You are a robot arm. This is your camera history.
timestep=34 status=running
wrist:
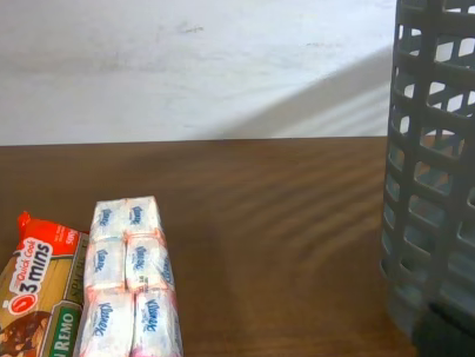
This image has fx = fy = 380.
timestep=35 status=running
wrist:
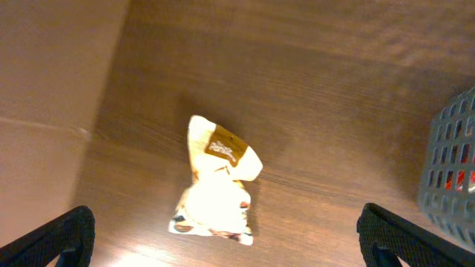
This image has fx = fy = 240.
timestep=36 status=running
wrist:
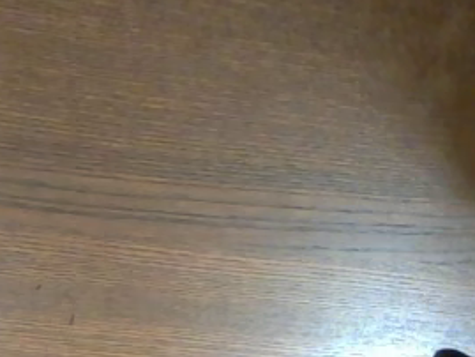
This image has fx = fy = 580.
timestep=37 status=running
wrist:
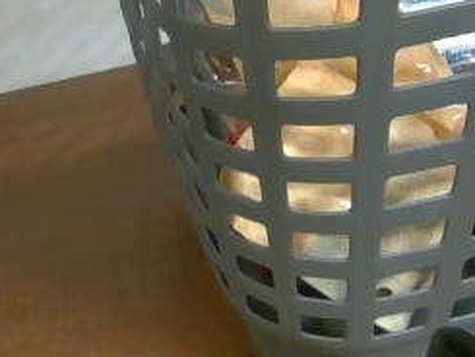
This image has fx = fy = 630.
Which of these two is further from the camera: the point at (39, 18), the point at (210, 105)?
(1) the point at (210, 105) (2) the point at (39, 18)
(2)
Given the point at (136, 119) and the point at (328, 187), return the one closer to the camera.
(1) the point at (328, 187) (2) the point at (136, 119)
(1)
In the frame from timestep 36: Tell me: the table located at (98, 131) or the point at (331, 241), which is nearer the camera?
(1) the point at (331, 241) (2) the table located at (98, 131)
(2)
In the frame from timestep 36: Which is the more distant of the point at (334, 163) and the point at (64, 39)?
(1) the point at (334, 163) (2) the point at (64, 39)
(1)
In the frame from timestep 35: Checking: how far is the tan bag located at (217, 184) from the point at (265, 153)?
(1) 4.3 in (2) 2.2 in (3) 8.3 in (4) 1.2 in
(1)
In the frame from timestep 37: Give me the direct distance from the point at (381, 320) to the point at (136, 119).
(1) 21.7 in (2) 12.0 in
(2)
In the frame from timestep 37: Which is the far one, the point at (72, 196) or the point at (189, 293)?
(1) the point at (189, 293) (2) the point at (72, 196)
(2)
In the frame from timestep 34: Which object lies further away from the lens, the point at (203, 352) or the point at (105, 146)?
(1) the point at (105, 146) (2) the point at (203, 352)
(1)
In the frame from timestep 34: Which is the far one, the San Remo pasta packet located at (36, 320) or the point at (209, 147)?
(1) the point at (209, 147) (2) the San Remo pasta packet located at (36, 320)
(1)
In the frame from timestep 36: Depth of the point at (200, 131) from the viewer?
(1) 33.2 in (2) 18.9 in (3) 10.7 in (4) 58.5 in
(3)
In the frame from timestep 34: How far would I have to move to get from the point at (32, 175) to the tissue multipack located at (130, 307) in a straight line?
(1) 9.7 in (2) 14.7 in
(2)
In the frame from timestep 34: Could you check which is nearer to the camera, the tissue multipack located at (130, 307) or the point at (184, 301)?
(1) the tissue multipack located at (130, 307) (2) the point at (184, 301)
(1)
